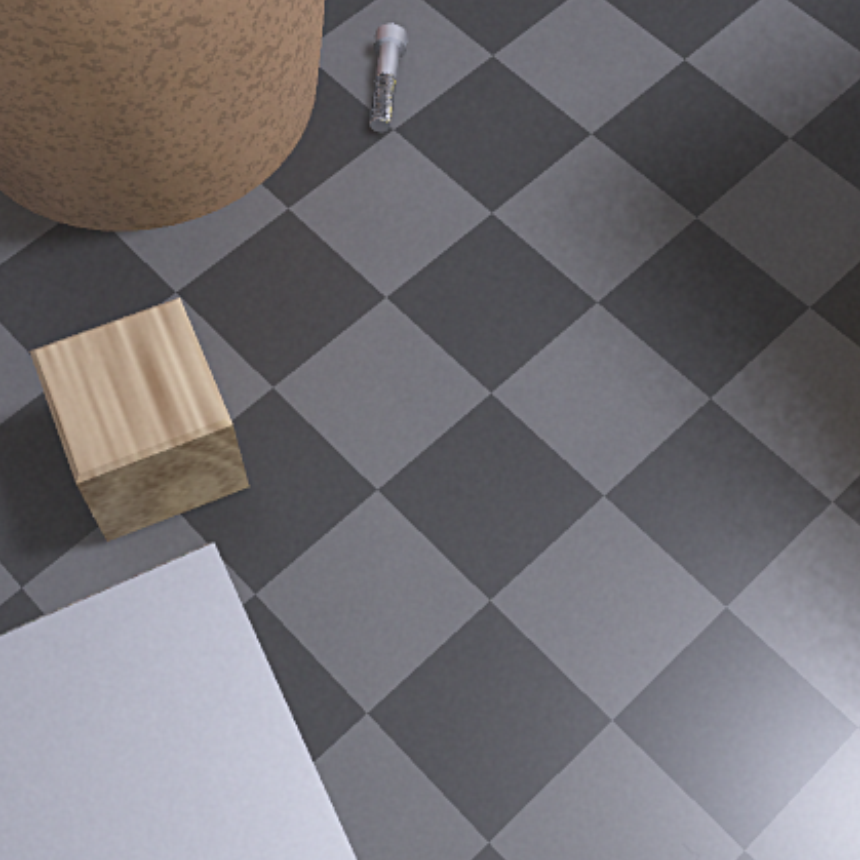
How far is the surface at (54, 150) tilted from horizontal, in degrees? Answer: about 84 degrees
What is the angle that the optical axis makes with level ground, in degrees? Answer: about 63 degrees
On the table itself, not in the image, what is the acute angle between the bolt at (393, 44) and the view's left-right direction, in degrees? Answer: about 85 degrees
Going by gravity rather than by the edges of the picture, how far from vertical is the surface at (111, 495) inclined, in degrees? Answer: about 0 degrees
